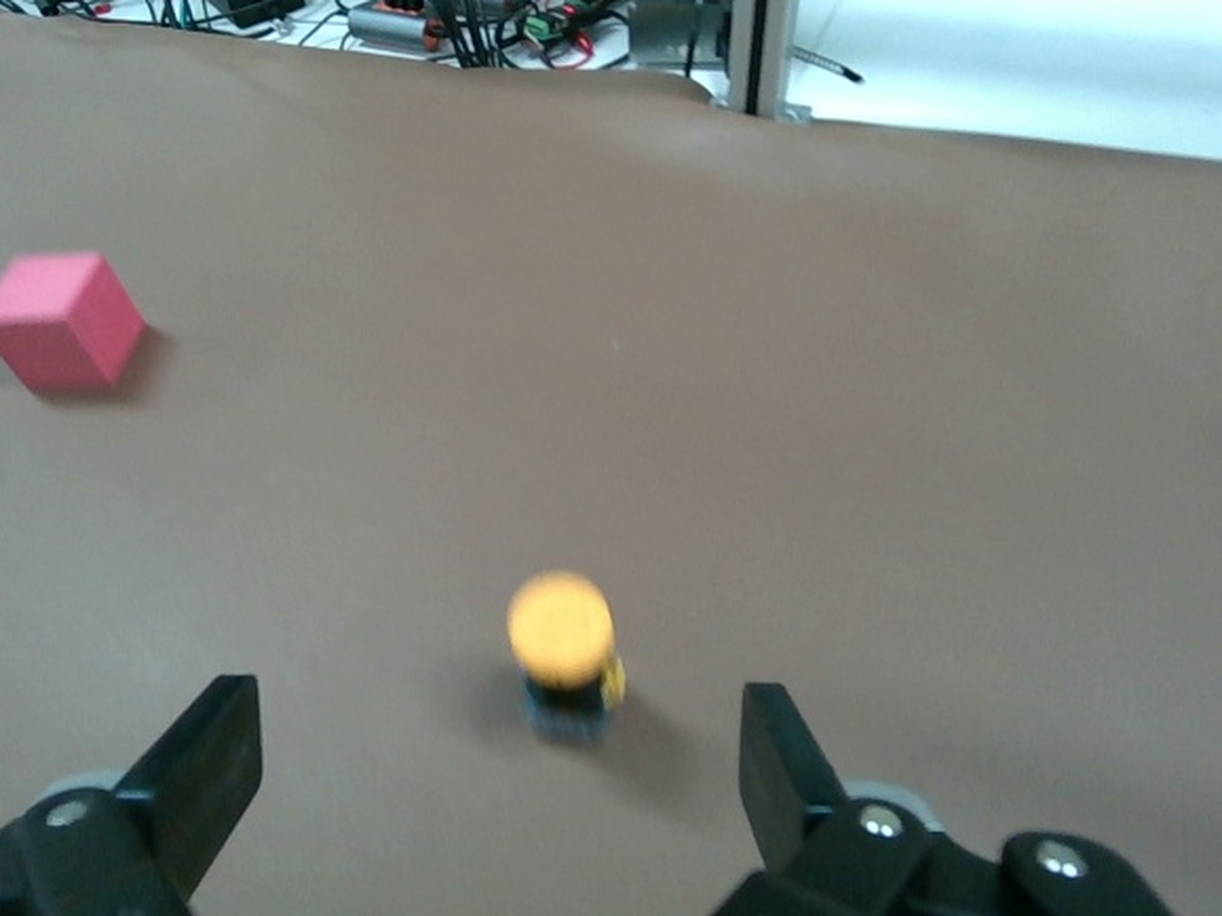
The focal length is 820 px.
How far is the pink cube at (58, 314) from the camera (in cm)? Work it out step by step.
Actual size: about 10.0 cm
Endpoints: (13, 260), (116, 383)
Apparent size = sqrt((116 - 13)^2 + (383 - 260)^2) = 160 px
Distance from the camera = focal length * actual size / apparent size = 820 * 10.0 / 160 = 51.2 cm
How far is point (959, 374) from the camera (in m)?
0.453
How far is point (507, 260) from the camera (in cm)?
55.9
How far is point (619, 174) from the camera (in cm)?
61.0
